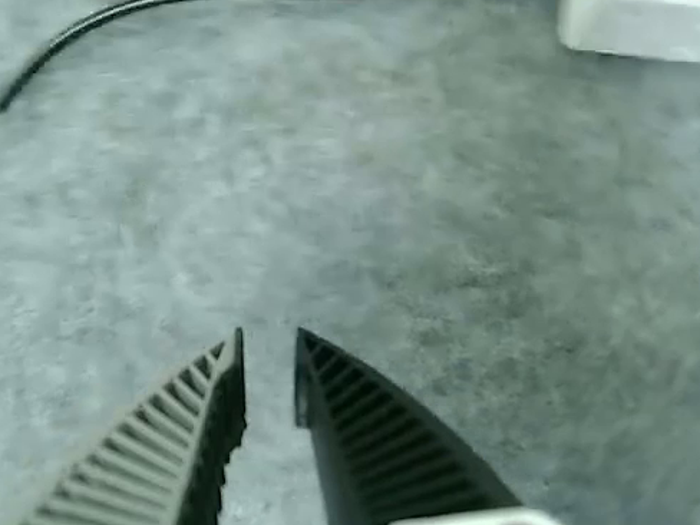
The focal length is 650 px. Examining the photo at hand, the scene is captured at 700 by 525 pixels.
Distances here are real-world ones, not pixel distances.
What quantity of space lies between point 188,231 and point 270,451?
61 mm

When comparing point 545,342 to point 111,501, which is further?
point 545,342

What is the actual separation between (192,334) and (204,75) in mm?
71

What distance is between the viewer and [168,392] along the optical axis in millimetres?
105

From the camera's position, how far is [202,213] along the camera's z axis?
172 mm

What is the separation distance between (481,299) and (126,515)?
0.109m

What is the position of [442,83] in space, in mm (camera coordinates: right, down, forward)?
(25, -48, 173)

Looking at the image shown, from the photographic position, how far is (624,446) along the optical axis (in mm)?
163

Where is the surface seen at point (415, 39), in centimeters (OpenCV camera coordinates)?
(1.8, -6.0, 17.5)

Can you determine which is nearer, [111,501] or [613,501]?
[111,501]

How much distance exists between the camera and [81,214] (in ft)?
0.567

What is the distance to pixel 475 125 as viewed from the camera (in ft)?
0.562

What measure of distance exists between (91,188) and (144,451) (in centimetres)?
10.3

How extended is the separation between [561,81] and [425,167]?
1.66 inches

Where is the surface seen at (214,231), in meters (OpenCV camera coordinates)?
(-0.036, -0.008, 0.171)

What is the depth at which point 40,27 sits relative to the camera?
179mm

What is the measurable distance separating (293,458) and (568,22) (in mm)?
130

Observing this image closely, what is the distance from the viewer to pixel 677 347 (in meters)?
0.165

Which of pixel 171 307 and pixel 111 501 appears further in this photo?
pixel 171 307

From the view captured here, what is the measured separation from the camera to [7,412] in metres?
0.169

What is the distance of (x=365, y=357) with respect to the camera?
16.7cm
